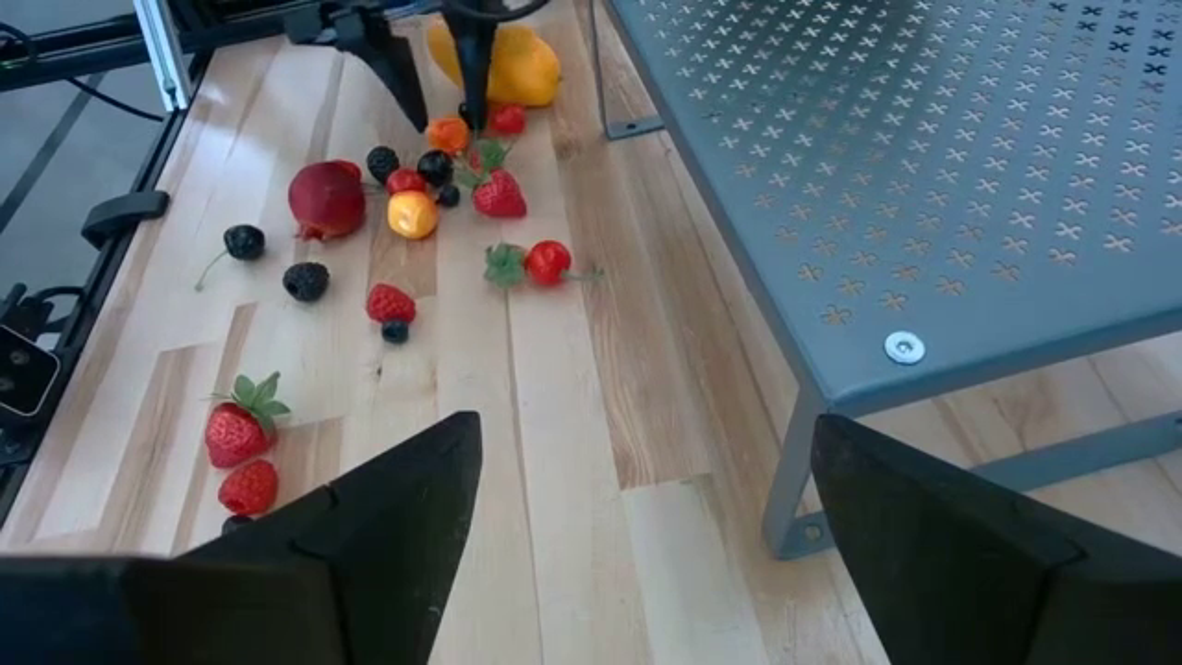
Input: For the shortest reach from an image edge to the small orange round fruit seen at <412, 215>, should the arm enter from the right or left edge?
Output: Left.
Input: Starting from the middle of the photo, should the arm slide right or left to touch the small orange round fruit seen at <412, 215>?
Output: Left.
